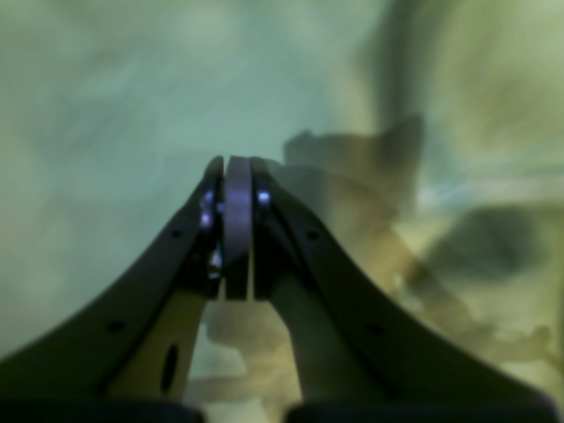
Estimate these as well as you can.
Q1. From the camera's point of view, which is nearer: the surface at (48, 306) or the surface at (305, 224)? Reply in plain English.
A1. Comparing the surface at (48, 306) and the surface at (305, 224), the smaller distance from the camera belongs to the surface at (305, 224).

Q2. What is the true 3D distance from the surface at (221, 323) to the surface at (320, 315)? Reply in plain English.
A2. The real-world distance between the surface at (221, 323) and the surface at (320, 315) is approximately 0.103 metres.

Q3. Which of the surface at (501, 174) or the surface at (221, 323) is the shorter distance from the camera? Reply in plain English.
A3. For the surface at (501, 174) versus the surface at (221, 323), closer to the camera is the surface at (501, 174).

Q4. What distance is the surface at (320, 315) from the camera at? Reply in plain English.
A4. The image puts the surface at (320, 315) at a depth of 0.067 metres.

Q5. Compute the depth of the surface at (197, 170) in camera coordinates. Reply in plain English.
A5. The camera is separated from the surface at (197, 170) by 0.139 metres.

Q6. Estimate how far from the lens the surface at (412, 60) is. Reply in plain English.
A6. Measured from the camera, the surface at (412, 60) is 0.116 metres away.

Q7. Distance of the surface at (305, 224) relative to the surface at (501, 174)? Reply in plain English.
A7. Measured in 3D, the distance from the surface at (501, 174) to the surface at (305, 224) is 0.076 metres.

